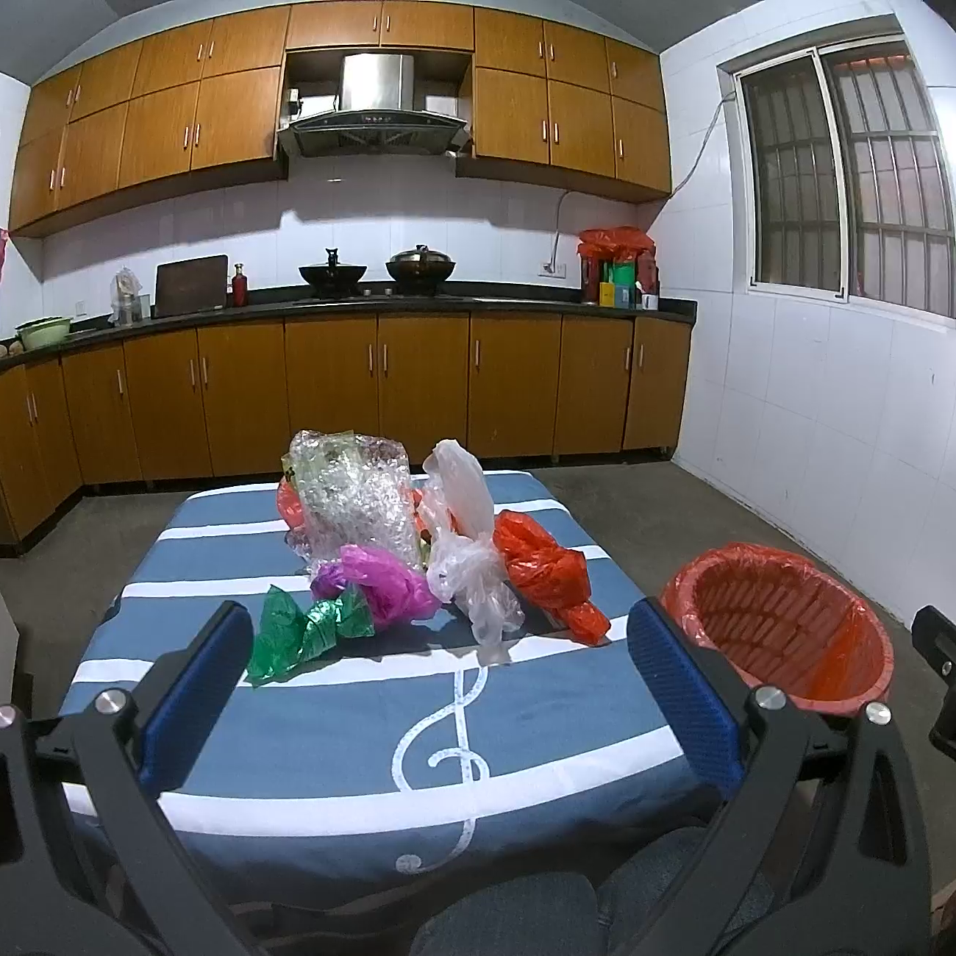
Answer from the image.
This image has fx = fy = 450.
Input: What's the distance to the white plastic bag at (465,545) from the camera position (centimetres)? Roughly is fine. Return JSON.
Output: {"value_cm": 38}
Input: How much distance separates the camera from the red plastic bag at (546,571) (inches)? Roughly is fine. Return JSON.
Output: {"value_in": 14}
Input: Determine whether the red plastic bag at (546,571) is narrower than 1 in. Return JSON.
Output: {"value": false}
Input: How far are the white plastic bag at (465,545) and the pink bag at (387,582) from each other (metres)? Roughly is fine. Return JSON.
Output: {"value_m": 0.07}
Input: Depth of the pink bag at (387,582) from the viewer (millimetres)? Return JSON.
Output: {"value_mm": 347}
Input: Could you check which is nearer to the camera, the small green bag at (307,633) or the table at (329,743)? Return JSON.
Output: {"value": "table"}
